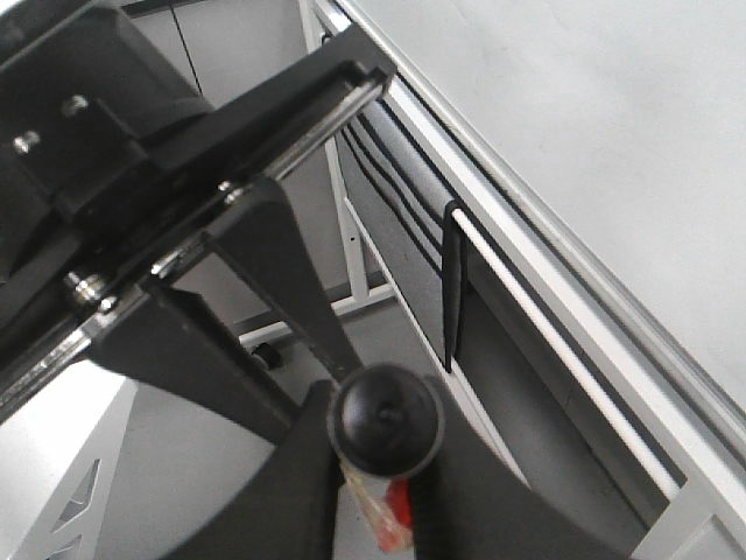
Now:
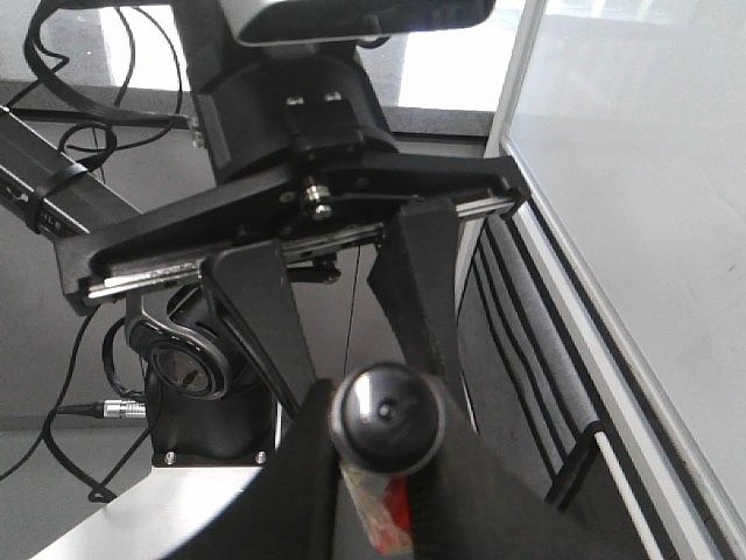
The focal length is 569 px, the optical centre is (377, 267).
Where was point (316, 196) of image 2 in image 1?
moved
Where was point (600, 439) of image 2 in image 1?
[457, 215]
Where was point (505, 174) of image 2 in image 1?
moved
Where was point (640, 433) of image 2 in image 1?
[476, 188]
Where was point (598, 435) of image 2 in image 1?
[455, 213]
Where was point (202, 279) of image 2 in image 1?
moved
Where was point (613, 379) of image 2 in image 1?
[446, 150]
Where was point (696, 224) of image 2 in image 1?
out of view
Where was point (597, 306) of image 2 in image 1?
[412, 84]
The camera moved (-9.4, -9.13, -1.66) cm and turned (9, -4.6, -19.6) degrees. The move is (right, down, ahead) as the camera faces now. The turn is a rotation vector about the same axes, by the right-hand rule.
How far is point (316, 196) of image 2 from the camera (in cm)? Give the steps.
Same point in image 1: it moved, so can't triangulate
Depth by eye ≈ 17.4 cm
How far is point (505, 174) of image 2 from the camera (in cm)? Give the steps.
Same point in image 1: it moved, so can't triangulate
Depth by eye ≈ 20.9 cm
